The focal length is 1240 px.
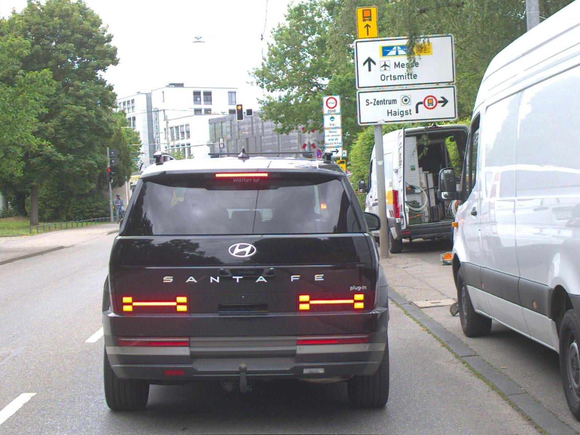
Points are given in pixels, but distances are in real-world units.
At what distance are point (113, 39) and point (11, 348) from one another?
5079 cm

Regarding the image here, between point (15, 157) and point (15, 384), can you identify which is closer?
point (15, 384)

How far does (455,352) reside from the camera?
11.3m

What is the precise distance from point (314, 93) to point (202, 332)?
57.4m

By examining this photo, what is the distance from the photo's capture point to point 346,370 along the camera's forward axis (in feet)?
24.5

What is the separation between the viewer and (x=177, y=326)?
24.5 ft

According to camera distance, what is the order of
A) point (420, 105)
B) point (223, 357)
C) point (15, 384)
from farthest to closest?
point (420, 105) → point (15, 384) → point (223, 357)

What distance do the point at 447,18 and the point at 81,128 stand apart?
36.1 meters

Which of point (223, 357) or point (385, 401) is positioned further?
point (385, 401)

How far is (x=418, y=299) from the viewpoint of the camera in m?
16.4

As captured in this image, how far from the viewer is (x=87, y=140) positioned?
60822mm

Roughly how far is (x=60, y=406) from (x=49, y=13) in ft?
180

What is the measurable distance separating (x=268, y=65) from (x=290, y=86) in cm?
155

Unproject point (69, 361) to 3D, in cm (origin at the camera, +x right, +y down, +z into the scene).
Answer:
(-194, 126, 1091)

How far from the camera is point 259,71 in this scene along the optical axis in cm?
6449

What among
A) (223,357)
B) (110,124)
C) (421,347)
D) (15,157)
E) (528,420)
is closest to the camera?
(223,357)

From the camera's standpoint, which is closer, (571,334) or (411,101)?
(571,334)

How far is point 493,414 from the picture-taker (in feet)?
27.3

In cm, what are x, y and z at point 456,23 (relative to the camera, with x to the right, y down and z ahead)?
(390, -453, 2917)

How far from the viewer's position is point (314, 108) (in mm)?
63635

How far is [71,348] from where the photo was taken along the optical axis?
39.7 feet

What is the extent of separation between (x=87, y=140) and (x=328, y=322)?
54.5m

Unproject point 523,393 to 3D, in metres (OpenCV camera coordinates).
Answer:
(1.66, 1.25, 8.88)
